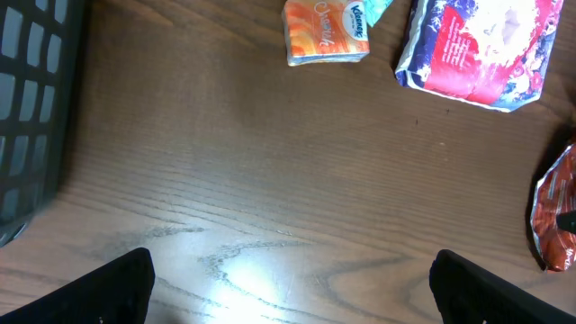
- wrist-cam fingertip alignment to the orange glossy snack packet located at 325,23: 3.1 cm to the right and 6.9 cm up
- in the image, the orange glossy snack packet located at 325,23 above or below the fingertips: above
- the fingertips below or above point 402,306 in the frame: above
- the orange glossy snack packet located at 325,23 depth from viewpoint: 25.5 cm
